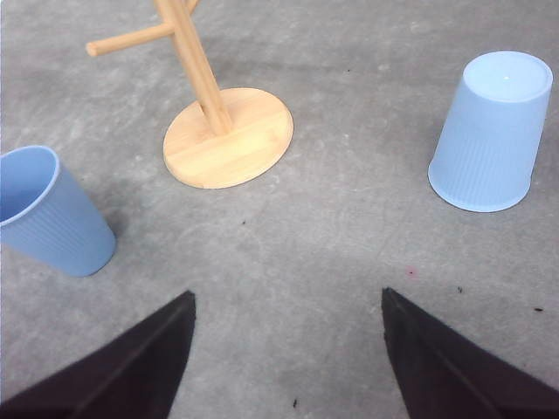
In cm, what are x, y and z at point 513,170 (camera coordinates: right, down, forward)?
(17.4, -2.9, 30.5)

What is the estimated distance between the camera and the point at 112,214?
41.9 cm

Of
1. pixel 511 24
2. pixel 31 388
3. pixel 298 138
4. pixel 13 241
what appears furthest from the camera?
pixel 511 24

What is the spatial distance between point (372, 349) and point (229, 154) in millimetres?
240

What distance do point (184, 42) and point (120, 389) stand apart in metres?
0.33

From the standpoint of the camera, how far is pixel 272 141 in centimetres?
41.9

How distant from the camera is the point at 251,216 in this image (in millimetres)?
382

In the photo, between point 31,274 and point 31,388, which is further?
point 31,274

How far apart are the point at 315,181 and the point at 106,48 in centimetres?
21.0

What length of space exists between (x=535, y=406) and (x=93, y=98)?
60.7 cm

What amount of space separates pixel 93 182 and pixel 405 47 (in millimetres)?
405

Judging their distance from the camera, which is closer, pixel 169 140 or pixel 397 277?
pixel 397 277

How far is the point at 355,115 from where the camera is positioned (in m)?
0.43

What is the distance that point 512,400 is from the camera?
69mm

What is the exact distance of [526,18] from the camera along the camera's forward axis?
477 millimetres

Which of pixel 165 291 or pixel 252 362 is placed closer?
pixel 252 362

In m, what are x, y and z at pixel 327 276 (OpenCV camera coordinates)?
(0.033, 0.057, 0.331)

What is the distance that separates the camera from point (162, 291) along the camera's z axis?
1.155 ft

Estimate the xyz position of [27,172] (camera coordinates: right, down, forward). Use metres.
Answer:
(-0.228, -0.032, 0.349)

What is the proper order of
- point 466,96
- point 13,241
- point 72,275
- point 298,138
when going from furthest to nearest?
point 298,138, point 72,275, point 13,241, point 466,96

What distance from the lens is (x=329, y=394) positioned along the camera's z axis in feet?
0.91

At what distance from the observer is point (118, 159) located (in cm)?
46.9

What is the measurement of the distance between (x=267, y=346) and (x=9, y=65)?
2.195ft
